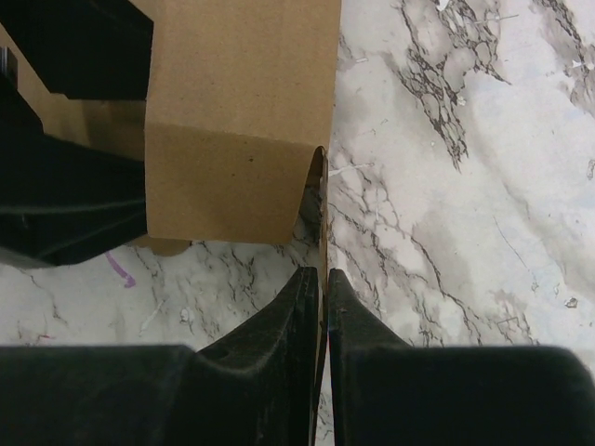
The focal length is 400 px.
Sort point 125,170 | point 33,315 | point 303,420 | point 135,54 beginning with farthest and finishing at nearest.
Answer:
1. point 33,315
2. point 135,54
3. point 125,170
4. point 303,420

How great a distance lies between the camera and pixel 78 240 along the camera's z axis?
0.146 metres

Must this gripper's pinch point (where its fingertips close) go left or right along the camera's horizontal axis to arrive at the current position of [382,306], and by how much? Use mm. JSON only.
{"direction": "right", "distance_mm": 36}

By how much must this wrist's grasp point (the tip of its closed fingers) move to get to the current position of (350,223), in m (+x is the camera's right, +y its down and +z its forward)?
(0.019, -0.019, 0.063)

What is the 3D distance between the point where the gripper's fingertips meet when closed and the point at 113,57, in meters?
0.109

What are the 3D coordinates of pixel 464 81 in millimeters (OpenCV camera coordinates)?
(93, -79, 215)

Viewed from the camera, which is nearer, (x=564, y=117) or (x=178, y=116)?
(x=178, y=116)

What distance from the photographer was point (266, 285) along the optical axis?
0.689 ft

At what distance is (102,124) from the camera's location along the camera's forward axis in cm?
20.3

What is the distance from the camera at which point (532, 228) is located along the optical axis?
21.5cm

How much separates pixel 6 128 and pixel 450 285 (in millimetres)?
197

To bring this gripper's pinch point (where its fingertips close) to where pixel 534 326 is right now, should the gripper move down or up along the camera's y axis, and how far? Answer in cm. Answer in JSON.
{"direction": "down", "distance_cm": 3.9}

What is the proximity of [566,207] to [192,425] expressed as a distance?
0.798ft

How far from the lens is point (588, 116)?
0.714 feet

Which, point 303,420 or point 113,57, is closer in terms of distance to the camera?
point 303,420

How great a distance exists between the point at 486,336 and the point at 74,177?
0.206m

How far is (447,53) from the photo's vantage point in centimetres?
21.5

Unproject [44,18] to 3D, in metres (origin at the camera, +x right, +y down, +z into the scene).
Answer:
(-0.078, -0.064, 0.133)

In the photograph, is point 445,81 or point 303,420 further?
point 445,81

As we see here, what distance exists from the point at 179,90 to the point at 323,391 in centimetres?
16.4

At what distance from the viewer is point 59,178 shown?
0.354ft

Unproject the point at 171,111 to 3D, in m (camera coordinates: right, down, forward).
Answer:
(-0.033, -0.029, 0.111)

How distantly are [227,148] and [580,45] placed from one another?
226 millimetres

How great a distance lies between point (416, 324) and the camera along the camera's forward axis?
0.697 feet

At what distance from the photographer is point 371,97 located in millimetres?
213

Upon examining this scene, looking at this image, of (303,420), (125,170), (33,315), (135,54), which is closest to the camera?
(303,420)

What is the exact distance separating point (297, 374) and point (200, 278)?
0.125 meters
